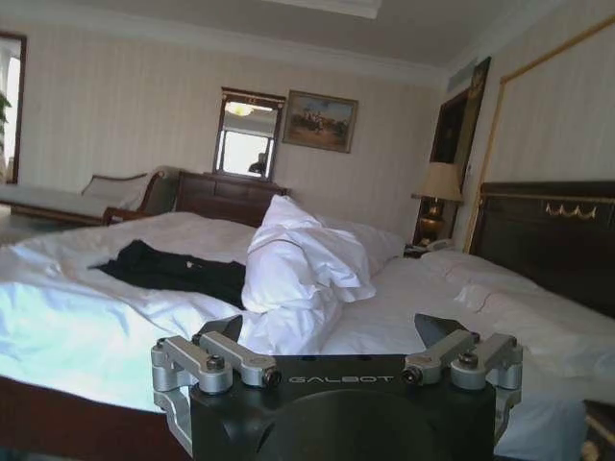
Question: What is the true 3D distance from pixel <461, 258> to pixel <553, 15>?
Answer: 155.5 cm

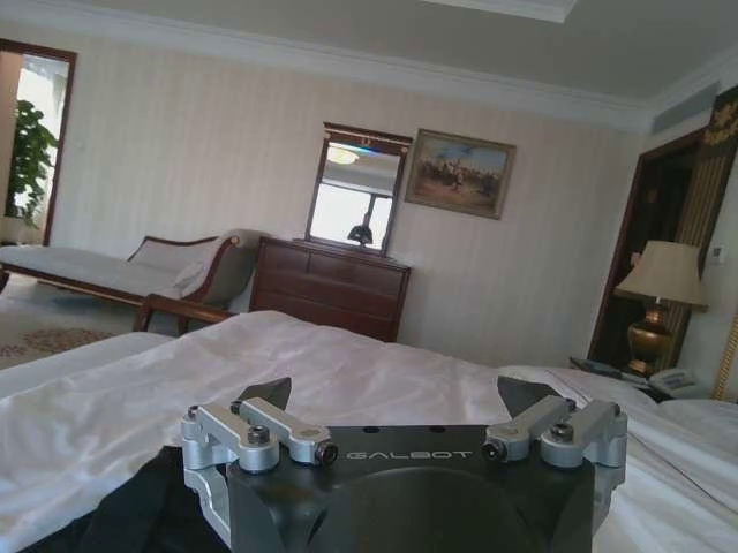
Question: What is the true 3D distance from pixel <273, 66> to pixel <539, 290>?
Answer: 284.2 cm

